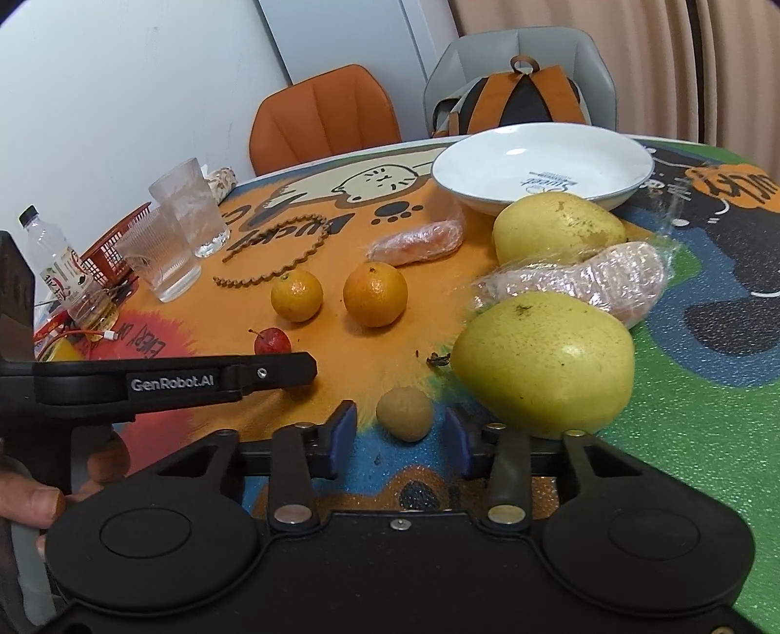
[request] width of the small brown round fruit located at 404,410? A rough figure will do.
[reply] 1 inch
[request] Need the farther of the red basket located at 101,258 and the white plate located at 494,168 from the camera.
[reply] The red basket
[request] Estimate how far from the lens the small brown round fruit located at 404,410 is. A rough figure will do.
[reply] 7 inches
[request] How much distance separates the camera from the backpack located at 513,97? A rough figure will do.
[reply] 25 inches
[request] Measure the straight-line distance from the small brown round fruit located at 404,410 to the backpack located at 513,97. A rough figure will do.
[reply] 29 inches
